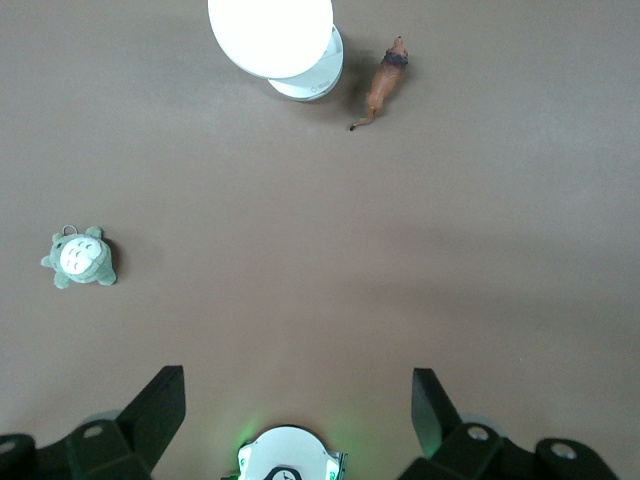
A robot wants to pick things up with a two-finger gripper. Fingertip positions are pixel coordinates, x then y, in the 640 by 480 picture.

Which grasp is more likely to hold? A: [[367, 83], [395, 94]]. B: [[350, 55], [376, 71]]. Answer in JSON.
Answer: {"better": "A", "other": "finger_hits_object"}

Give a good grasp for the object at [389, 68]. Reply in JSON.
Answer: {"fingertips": [[367, 73], [400, 90]]}

